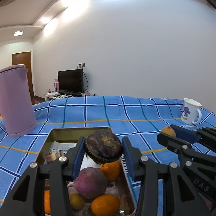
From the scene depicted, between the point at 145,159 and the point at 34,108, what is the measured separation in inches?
18.62

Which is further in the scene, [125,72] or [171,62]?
[125,72]

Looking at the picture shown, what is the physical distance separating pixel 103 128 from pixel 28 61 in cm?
452.1

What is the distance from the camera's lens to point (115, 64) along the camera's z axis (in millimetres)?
1431

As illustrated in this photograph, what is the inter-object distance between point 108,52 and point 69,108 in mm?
1373

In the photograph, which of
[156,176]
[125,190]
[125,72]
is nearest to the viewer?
[156,176]

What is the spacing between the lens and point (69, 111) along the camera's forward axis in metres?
0.360

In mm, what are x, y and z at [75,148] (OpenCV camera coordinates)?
(-31, 39, 89)

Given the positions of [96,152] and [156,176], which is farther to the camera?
[96,152]

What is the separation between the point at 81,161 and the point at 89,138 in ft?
0.084

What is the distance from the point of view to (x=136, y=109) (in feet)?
1.329

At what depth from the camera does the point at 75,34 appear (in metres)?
1.610

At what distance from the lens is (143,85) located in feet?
4.291

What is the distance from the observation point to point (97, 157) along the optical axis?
3.53 inches

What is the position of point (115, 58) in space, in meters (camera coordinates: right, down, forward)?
(0.121, -0.734, 1.394)

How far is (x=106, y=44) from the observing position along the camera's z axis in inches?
54.50

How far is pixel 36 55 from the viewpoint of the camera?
2720 mm
